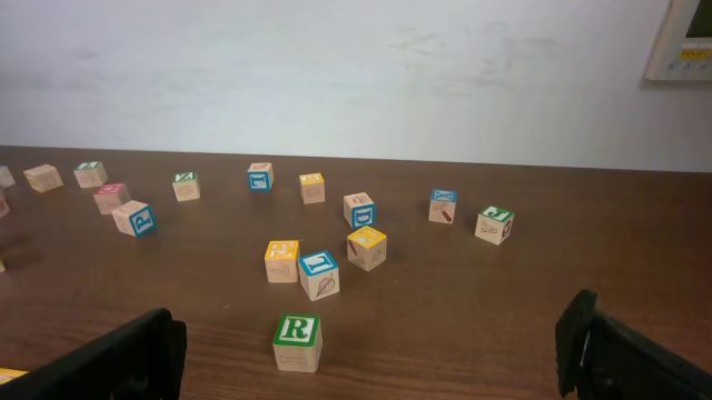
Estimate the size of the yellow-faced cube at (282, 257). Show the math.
Real size ~ 4.1 cm
Edges: (282, 241), (282, 282)
Size in the image = 282 - 241 = 41 px
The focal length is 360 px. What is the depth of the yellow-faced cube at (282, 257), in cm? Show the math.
Distance from the camera = focal length * real size / size in the image = 360 * 4.1 / 41 = 36.0 cm
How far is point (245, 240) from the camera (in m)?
0.427
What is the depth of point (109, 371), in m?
0.067
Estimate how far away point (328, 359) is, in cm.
28.4
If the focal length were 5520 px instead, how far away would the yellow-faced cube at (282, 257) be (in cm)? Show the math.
Distance from the camera = focal length * real size / size in the image = 5520 * 4.1 / 41 = 552.0 cm
